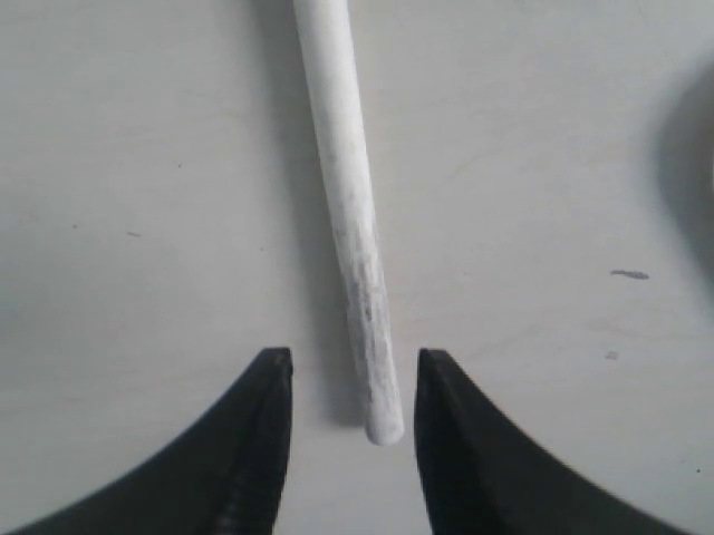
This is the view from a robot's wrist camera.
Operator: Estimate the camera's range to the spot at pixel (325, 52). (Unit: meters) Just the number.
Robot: 0.159
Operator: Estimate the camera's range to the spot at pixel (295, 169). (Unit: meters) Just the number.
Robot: 0.172
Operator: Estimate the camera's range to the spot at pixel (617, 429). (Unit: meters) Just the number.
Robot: 0.216
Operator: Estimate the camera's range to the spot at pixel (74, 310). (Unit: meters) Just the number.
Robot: 0.183
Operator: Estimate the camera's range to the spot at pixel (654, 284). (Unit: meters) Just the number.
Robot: 0.195
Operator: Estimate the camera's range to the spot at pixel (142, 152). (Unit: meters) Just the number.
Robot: 0.166
